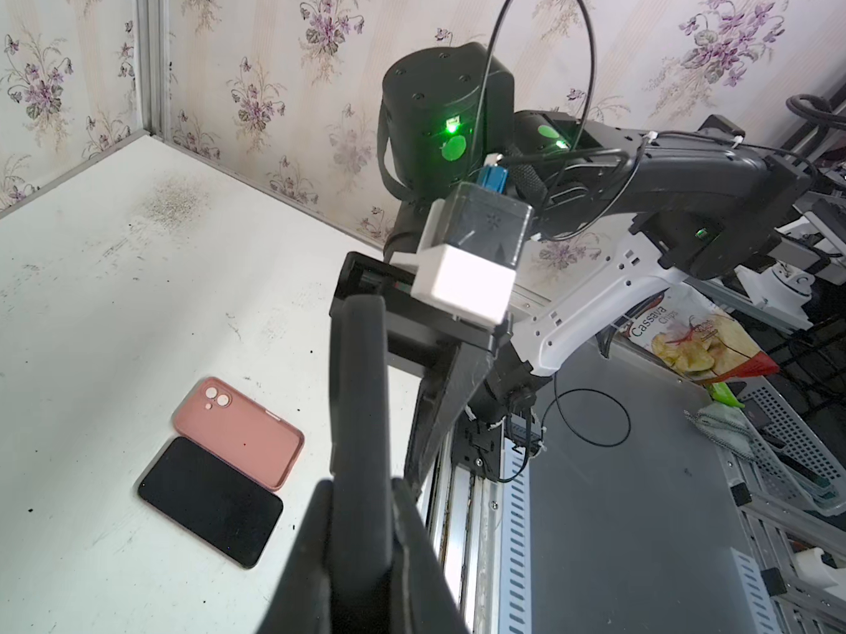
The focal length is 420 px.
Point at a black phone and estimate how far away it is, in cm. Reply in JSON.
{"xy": [203, 494], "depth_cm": 45.8}
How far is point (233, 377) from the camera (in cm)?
56.5
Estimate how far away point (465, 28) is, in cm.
66.4
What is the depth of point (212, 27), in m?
0.772
